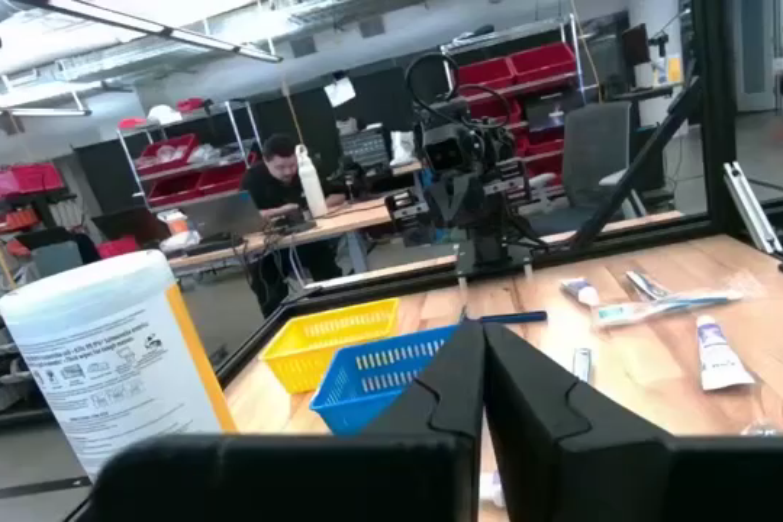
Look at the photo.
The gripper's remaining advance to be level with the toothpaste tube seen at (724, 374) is 9 in.
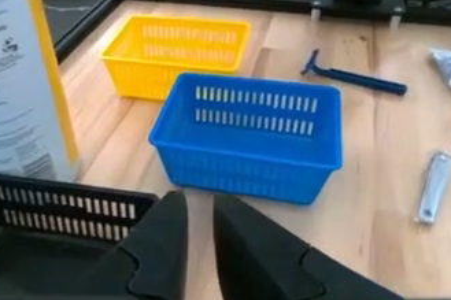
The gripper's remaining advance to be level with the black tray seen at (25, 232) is 9 in.
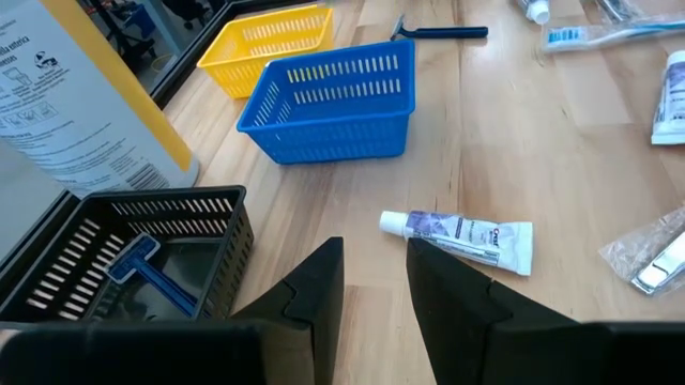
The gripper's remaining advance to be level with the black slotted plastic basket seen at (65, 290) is 5 in.
